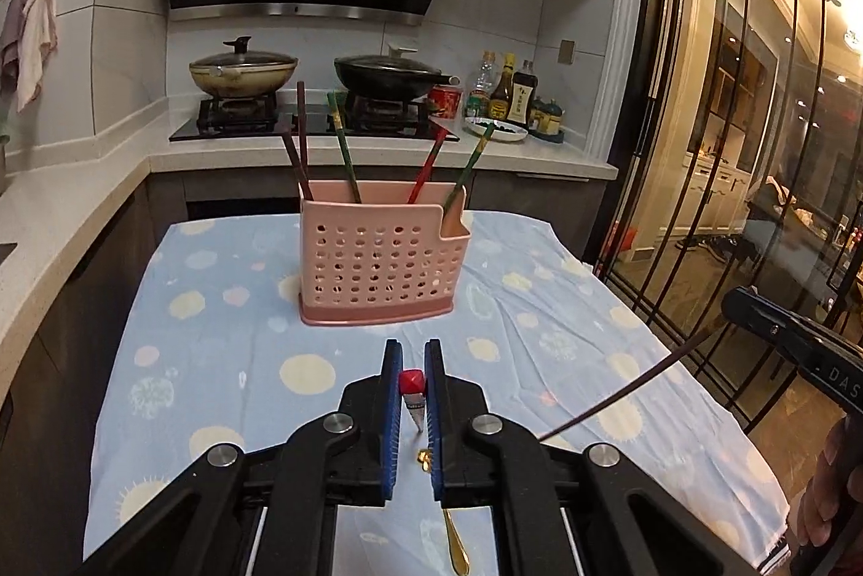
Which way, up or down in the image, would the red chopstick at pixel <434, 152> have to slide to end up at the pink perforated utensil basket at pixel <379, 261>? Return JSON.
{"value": "down"}
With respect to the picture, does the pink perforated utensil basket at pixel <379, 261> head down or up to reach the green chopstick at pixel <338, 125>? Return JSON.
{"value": "up"}
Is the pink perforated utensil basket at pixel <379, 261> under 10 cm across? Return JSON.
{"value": false}
